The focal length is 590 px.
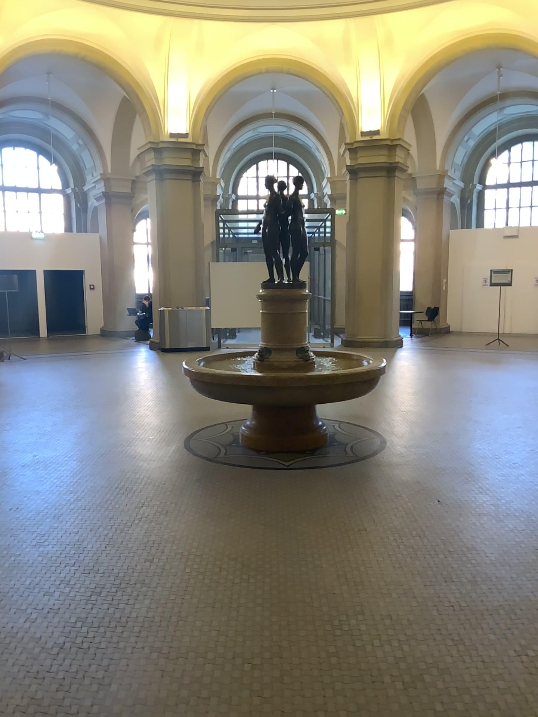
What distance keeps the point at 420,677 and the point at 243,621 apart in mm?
804

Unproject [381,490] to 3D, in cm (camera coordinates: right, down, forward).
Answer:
(84, 103, 439)

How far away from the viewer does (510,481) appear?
4.47m

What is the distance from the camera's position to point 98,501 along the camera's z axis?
13.8 ft

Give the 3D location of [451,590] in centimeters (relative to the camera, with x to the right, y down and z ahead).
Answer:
(92, 120, 297)

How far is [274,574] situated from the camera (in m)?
3.15

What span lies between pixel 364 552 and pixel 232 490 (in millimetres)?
1308

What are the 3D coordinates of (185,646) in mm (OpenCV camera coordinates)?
(-353, 1262, 2529)

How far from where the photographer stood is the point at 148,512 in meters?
3.99

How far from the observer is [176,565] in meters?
3.25

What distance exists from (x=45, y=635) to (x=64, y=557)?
0.77 m

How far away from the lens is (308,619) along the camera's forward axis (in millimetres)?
2729

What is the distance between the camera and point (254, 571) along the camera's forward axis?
3180mm

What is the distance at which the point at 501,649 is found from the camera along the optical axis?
8.20 feet

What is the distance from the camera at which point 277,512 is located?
4000 millimetres
